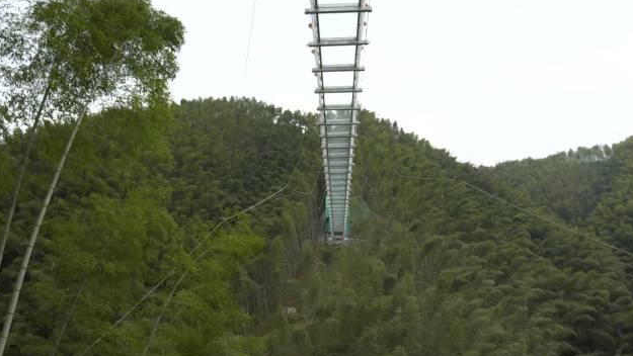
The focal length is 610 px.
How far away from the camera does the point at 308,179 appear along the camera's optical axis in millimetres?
21398

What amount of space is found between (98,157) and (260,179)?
1765cm

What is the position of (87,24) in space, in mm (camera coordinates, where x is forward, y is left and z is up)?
(4743, 1775, 1191)

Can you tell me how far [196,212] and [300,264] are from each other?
140 inches

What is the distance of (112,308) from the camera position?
20.9ft

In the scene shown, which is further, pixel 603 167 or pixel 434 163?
pixel 603 167

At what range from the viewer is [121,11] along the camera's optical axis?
5.07 m

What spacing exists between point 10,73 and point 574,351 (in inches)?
618

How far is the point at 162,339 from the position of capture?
21.8 ft

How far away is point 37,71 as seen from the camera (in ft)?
15.2

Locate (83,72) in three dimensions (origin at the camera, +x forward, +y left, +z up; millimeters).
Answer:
(4776, 1819, 827)

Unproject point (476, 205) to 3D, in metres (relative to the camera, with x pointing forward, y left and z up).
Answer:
(22.20, -5.86, -1.02)

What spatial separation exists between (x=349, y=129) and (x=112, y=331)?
5857 millimetres

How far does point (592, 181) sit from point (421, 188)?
13.9 meters

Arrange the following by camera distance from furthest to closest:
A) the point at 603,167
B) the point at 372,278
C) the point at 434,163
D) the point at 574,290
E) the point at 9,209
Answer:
the point at 603,167 > the point at 434,163 > the point at 574,290 > the point at 372,278 > the point at 9,209

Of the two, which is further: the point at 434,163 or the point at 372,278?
the point at 434,163

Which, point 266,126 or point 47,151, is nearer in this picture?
point 47,151

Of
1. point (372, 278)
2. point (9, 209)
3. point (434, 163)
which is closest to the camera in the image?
point (9, 209)

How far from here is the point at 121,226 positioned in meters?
5.87

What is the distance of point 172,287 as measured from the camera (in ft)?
23.8

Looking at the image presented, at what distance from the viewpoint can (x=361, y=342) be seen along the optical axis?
12.2 meters

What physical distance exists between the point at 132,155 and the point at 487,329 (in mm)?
9416

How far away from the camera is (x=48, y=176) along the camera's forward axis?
5.11 meters
